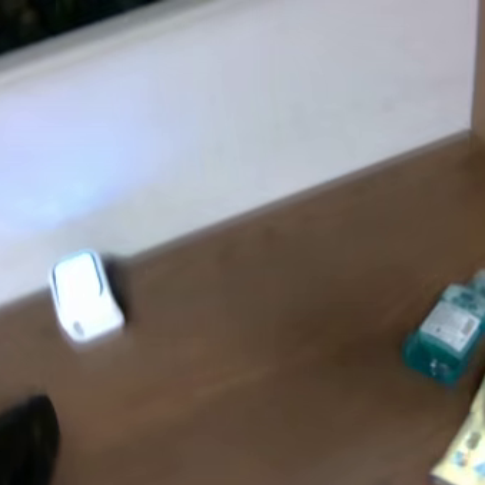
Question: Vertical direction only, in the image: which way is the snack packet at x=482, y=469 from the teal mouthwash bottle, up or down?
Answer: down

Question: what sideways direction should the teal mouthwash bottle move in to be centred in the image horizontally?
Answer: left

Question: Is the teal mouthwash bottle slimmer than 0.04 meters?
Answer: no

